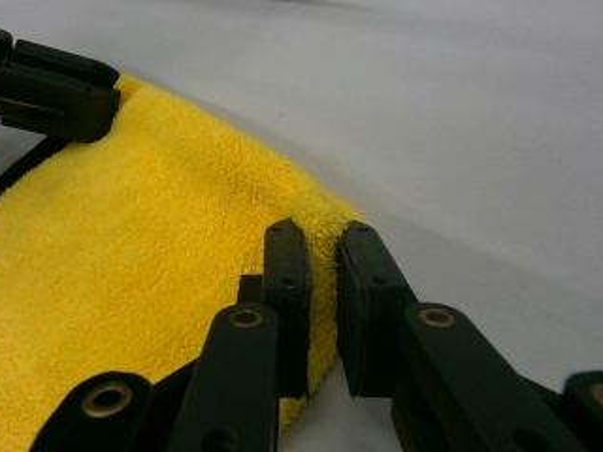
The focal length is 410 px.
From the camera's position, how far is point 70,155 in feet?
0.54

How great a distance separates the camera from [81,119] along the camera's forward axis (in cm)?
15.5

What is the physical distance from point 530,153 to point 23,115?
170 millimetres

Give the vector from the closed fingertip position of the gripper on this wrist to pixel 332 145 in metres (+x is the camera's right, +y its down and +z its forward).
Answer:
(0.007, -0.034, 0.027)

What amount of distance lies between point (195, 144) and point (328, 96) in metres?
0.05

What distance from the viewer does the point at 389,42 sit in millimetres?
155

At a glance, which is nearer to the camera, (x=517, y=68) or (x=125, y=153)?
(x=517, y=68)

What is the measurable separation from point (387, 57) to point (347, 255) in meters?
0.10

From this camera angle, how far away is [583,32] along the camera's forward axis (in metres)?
0.13

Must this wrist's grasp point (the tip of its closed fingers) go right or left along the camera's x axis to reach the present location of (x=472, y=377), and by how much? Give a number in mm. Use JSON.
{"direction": "right", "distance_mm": 19}

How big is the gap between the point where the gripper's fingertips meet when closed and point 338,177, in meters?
0.03

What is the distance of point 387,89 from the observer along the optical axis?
0.476ft

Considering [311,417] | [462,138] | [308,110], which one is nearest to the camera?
[311,417]

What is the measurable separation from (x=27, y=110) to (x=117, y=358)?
10.4cm

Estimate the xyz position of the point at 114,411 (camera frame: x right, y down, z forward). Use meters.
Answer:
(-0.024, 0.024, 0.051)

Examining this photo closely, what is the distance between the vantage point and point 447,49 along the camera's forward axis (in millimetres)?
145

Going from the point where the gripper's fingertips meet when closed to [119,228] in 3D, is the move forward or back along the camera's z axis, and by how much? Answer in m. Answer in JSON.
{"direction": "forward", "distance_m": 0.020}

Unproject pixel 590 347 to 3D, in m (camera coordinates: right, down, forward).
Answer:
(0.064, 0.027, 0.093)

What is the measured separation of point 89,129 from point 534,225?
0.517 feet

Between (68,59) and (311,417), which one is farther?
(68,59)

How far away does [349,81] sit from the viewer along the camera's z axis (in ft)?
0.50

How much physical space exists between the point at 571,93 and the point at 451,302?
0.243ft

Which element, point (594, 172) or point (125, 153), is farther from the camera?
point (125, 153)

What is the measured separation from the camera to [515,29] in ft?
0.46

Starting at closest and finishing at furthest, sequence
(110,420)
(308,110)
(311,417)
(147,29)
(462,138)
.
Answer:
(110,420)
(311,417)
(462,138)
(308,110)
(147,29)

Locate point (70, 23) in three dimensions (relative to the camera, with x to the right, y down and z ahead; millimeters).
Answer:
(-143, -126, 246)

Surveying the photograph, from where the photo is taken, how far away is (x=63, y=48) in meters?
0.23
